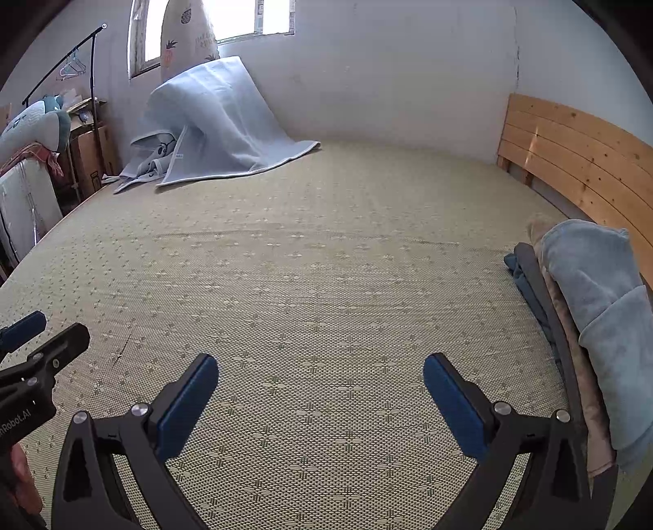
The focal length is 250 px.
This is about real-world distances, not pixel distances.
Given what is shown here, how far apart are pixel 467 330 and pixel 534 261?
0.549ft

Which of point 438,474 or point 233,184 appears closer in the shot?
point 438,474

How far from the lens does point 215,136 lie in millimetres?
666

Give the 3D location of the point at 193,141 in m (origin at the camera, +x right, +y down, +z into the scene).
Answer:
(-0.455, -0.486, 0.710)

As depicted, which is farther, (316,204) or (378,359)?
(316,204)

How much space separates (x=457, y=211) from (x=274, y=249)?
396mm

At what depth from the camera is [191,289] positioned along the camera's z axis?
0.955 feet

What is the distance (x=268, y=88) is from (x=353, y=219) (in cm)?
100.7

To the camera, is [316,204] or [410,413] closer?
[410,413]

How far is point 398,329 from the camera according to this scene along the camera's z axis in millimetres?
250

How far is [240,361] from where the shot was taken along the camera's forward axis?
0.219 m

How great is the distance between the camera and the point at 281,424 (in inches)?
6.89

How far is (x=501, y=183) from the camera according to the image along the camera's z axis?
72.6 cm

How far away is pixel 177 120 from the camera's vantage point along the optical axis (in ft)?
2.315

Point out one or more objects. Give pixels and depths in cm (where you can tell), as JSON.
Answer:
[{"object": "large light blue blanket", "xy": [220, 122], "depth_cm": 65.9}, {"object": "window", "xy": [244, 20]}, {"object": "wooden headboard", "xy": [579, 155]}]

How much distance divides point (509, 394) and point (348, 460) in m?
0.170

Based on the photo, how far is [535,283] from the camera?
0.862 feet

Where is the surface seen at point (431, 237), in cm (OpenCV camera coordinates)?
(18.2, -6.7, 38.7)
